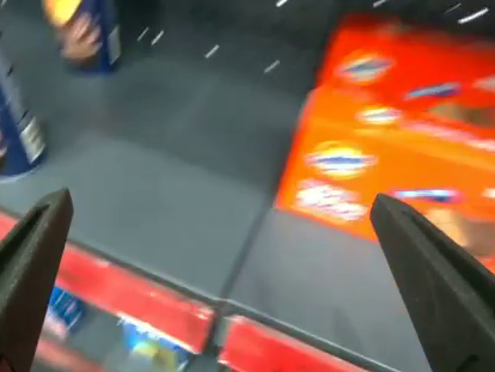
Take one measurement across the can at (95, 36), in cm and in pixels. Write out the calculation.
Actual size ≈ 6.3 cm
Opposite edges: (56, 36), (118, 36)
Size in pixels = 118 - 56 = 62 px
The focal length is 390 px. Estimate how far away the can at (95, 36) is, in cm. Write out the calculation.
Distance = focal length · actual size / size in pixels = 390 · 6.3 / 62 = 39.6 cm
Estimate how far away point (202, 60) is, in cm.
43.8
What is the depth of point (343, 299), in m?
0.266
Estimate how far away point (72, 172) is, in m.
0.334
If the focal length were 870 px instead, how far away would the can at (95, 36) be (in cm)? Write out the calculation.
Distance = focal length · actual size / size in pixels = 870 · 6.3 / 62 = 88.4 cm
